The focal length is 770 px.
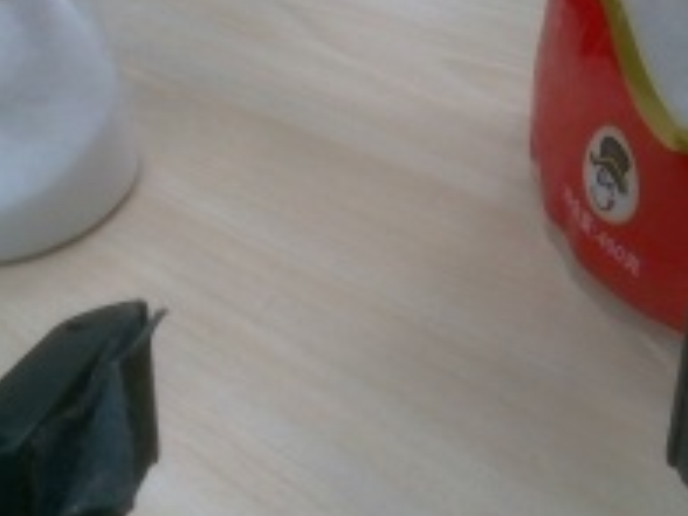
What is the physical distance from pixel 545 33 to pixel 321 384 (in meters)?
0.115

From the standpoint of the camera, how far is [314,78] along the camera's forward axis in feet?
0.954

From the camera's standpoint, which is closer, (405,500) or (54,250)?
(405,500)

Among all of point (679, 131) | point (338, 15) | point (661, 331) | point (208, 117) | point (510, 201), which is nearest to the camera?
point (679, 131)

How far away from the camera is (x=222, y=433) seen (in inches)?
7.03

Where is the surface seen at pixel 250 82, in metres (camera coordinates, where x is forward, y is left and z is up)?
(0.292, 0.035, 0.066)

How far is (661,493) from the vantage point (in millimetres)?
161

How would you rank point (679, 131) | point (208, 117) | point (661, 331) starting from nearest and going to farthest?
point (679, 131) → point (661, 331) → point (208, 117)

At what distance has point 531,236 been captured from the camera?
8.74 inches

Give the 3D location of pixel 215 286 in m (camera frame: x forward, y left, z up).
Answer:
(0.214, 0.036, -0.008)

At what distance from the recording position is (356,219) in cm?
23.2

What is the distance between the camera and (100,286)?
0.712ft

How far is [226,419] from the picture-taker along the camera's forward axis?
7.14 inches

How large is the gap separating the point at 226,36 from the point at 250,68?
0.029 meters

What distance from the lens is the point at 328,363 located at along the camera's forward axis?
0.192 m

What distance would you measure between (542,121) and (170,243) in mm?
114

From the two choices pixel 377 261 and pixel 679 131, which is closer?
pixel 679 131

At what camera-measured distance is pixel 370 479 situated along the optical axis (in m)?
0.167

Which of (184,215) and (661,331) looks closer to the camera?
(661,331)

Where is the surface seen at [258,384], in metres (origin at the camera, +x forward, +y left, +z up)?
(0.188, 0.021, -0.031)

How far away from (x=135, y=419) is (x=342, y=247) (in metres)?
0.140

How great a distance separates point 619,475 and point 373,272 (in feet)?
0.277

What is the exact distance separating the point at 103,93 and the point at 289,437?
0.115 m
